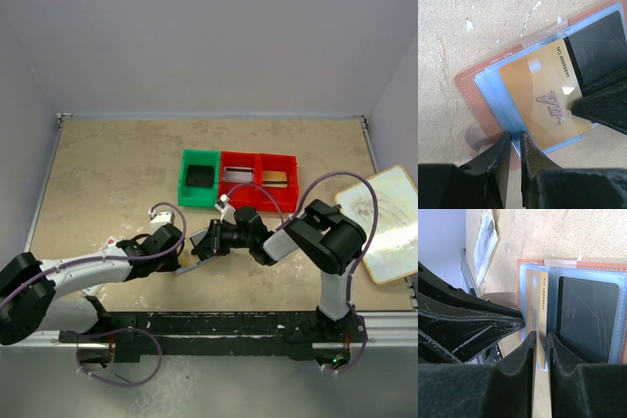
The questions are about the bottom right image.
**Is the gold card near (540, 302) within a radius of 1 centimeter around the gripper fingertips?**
no

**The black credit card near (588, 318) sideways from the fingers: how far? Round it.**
right: 0.03 meters

